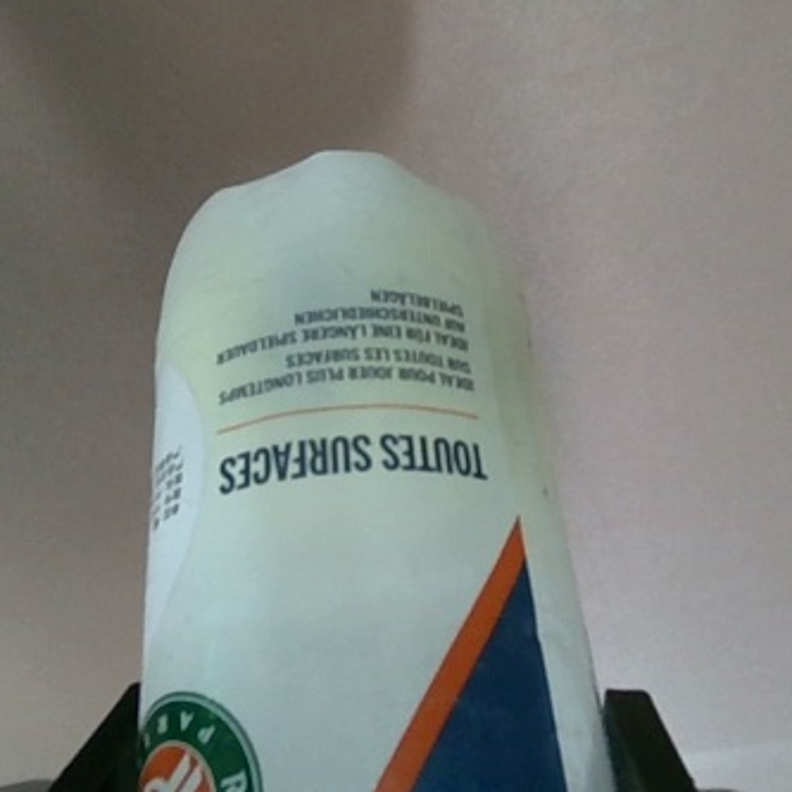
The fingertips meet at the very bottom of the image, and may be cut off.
The labelled can near (379, 788) lies roughly 58 millimeters from the fingertips.
